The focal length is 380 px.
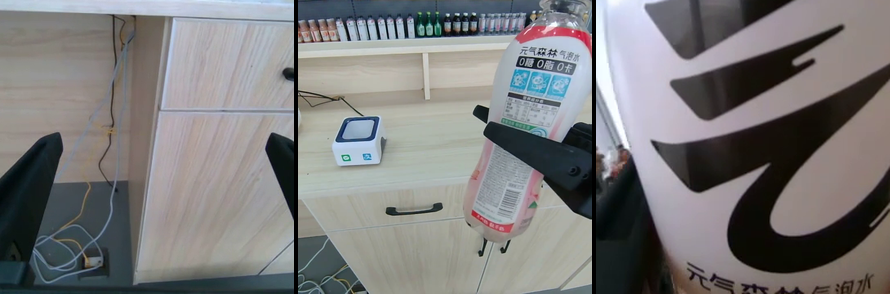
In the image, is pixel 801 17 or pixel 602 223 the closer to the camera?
pixel 801 17

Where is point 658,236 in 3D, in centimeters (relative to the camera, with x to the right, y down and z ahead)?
(-2.0, 2.2, 9.2)

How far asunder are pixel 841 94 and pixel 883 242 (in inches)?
1.36

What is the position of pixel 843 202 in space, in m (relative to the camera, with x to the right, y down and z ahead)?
(0.018, 0.010, 0.065)

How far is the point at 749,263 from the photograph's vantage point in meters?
0.073

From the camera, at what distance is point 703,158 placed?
6.3cm

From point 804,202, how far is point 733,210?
0.013m

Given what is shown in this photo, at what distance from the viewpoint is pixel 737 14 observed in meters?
0.051

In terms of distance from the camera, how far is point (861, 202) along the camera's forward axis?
0.216ft

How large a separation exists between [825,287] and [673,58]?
53mm

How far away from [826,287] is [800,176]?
2.8cm

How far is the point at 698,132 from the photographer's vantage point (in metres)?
0.061

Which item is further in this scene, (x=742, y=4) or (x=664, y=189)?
(x=664, y=189)

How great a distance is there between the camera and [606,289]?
0.068 metres

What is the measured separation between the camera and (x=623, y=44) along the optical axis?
2.41 inches

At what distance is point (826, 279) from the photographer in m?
0.074

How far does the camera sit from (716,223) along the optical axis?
6.9cm

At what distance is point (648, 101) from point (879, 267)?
5.7cm

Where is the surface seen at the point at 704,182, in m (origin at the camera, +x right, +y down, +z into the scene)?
(-0.007, 0.006, 0.065)
